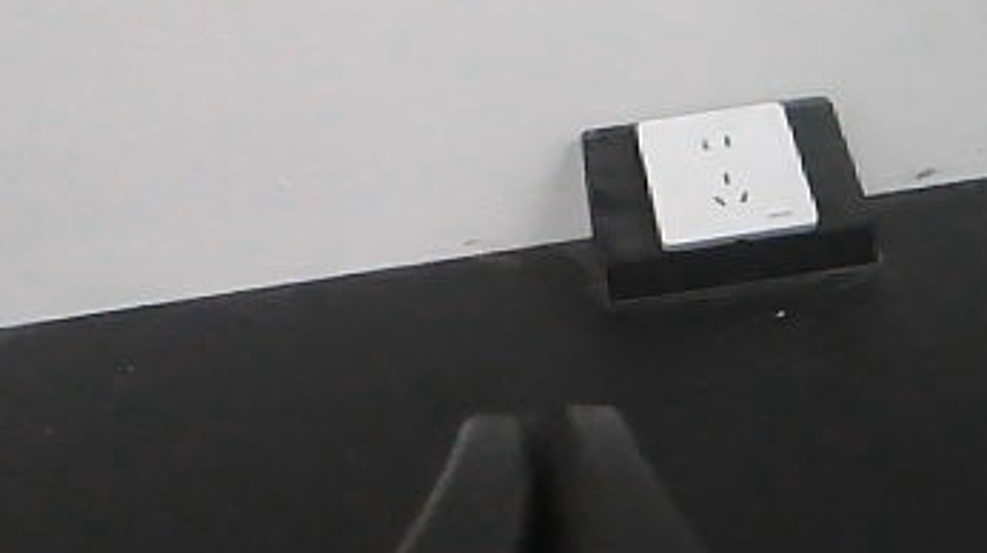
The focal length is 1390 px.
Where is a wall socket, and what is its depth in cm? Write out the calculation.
Pixel: (725, 172)
Edge pixels: (647, 188), (802, 164)
Size in the image = sqrt((802 - 647)^2 + (188 - 164)^2) = 157 px
Real size: about 8.7 cm
Depth = focal length * real size / size in the image = 1390 * 8.7 / 157 = 77.0 cm
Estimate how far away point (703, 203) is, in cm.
75.5
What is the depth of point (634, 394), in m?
0.654
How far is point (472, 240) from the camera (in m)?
0.826
